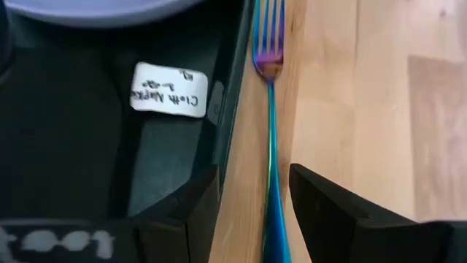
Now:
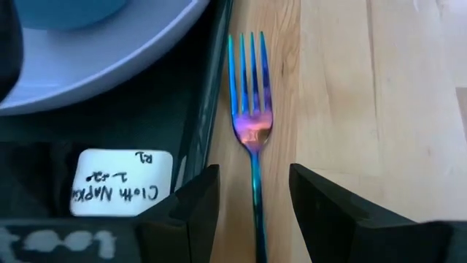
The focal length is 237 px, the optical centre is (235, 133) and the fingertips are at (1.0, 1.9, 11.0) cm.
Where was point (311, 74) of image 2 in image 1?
[312, 32]
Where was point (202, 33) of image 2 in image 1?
out of view
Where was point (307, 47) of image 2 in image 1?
[311, 11]
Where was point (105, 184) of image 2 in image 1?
[157, 90]
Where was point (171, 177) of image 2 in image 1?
[207, 92]
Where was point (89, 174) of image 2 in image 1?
[144, 82]
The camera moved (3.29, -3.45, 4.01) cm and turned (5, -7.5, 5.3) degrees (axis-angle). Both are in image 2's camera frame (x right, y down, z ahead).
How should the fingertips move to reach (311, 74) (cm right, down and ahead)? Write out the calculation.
Same point in image 1: (312, 32)
Lens distortion: small
Without the rotation = (312, 32) rotated by (-5, 7.5, -5.3) degrees = (335, 43)
Shift in y = 43 − 74 = -31 px
Pixels from centre = 43 − 133 = -90 px
Depth = (focal length × move down − pixels from centre × move ahead) / shift = (237 × (-3.45) − (-90) × 4.01) / (-31) = (-817.65 − (-360.9)) / (-31) = -456.75 / (-31) = 14.7 cm
Right of the camera = (x − centre x) × depth / focal length = (311 − 235) × 14.7 / 237 = 4.7 cm
Down from the camera = (y − centre y) × depth / focal length = (74 − 133) × 14.7 / 237 = -3.7 cm
From the fingertips = (right, down, depth) − fingertips = (4.7, -3.7, 14.7) − (1.0, 1.9, 11.0) = (3.7, -5.6, 3.7) cm
Between the fingers? no
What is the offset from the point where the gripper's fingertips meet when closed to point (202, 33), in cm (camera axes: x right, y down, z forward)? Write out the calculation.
Same point in image 1: out of view, so can't triangulate
Depth by eye ≈ 16.1 cm
Right of the camera = (x − centre x) × depth / focal length = (202 − 235) × 16.1 / 237 = -2.2 cm
Down from the camera = (y − centre y) × depth / focal length = (33 − 133) × 16.1 / 237 = -6.8 cm
From the fingertips = (right, down, depth) − fingertips = (-2.2, -6.8, 16.1) − (1.0, 1.9, 11.0) = (-3.2, -8.7, 5.1) cm
Between the fingers? no
